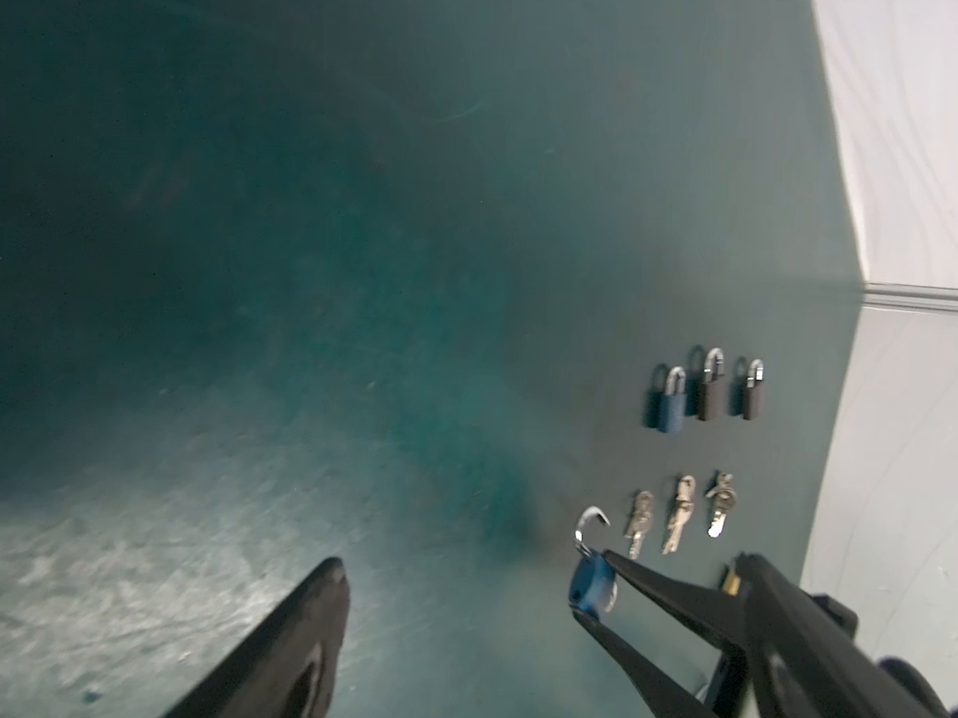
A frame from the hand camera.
Input: To approach the small silver key at 682,508, should a gripper at the image's centre head right or left in the picture?
Output: right
Input: If the padlock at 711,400 were dragged vertically to the bottom of the photo, would the bottom-left quarter contain it?
Output: no
Input: If the photo were a map with north at the top, would the padlock be north of the small silver key at 682,508?
Output: yes
Input: In a horizontally flipped, selfie-style version of this photo, is the small silver key at 682,508 on the right or left?
Output: left
